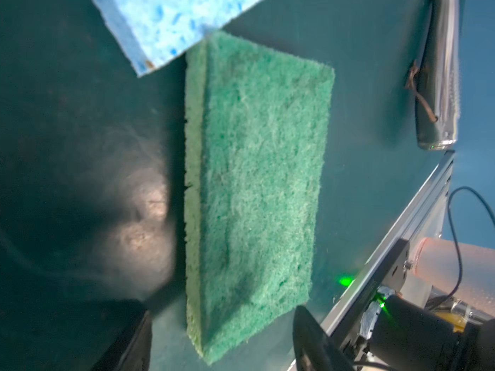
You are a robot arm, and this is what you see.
Prompt: ok so the metal utensil and the green sponge, which one is further away from the camera in this shot
Response: the metal utensil

Prompt: Guess the length of the green sponge. In cm, please.
Response: 12.0 cm

